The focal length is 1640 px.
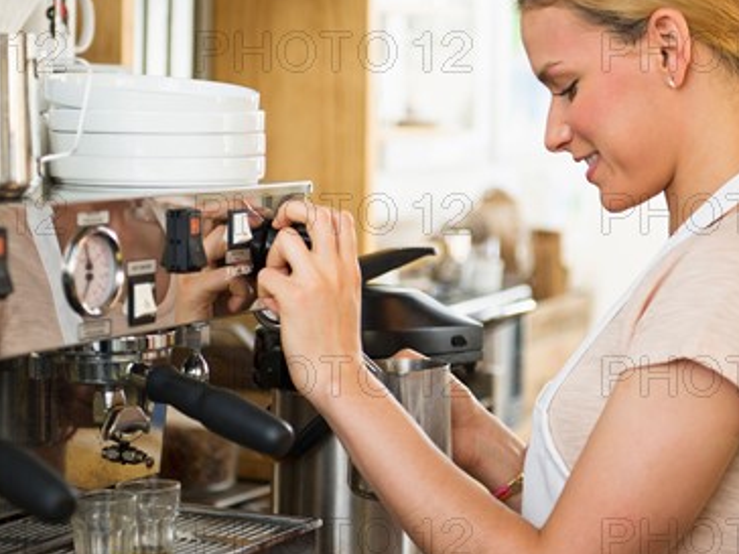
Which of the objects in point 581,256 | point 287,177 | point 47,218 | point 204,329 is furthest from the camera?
point 581,256

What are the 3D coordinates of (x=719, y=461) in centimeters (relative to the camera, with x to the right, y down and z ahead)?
(26, 13, 119)

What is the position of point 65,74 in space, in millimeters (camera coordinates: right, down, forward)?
(-250, -167, 1357)

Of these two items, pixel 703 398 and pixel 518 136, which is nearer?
pixel 703 398

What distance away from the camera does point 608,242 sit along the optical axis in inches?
202

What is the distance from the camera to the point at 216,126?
1308 mm

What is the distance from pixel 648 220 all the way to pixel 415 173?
0.69 meters

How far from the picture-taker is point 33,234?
110cm

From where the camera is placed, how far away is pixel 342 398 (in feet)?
4.13

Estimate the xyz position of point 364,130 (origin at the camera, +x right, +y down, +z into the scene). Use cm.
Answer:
(-1, -19, 213)

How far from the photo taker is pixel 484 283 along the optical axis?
12.3 ft

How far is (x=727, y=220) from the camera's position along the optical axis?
126 cm

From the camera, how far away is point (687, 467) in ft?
3.85

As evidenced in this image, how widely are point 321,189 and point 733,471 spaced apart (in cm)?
98

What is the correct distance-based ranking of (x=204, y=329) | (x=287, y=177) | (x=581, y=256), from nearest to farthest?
(x=204, y=329) < (x=287, y=177) < (x=581, y=256)

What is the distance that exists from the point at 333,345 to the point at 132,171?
0.20m

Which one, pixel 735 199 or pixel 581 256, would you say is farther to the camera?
pixel 581 256

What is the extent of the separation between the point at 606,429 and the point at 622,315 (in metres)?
0.13

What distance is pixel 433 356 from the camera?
5.08 feet

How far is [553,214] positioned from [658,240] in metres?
0.37

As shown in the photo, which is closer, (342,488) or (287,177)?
(342,488)

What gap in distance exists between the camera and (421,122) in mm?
4442

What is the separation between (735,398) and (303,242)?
1.16ft
